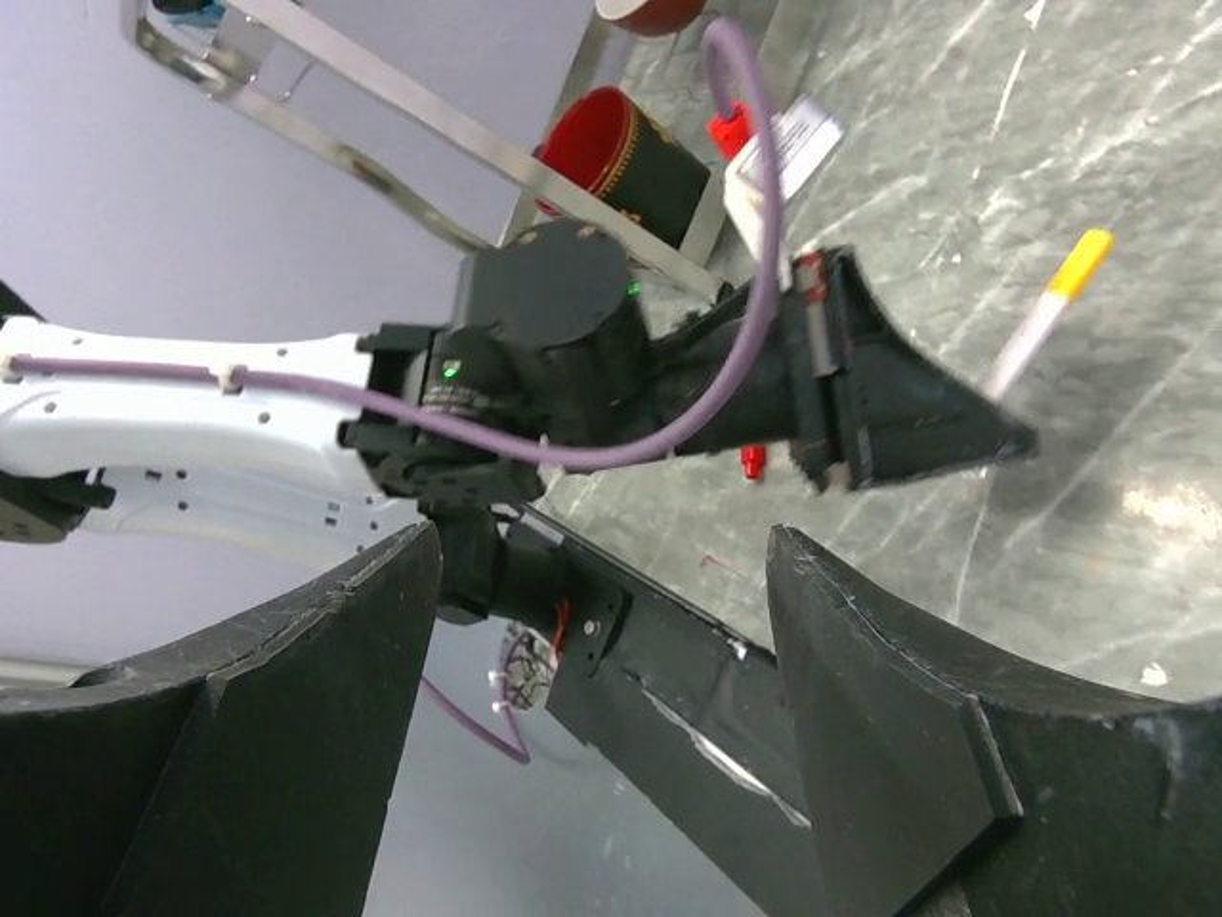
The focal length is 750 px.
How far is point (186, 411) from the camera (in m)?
0.315
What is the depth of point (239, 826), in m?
0.075
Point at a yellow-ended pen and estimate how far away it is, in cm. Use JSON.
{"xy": [1096, 243], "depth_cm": 30.7}
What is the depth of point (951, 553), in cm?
38.3
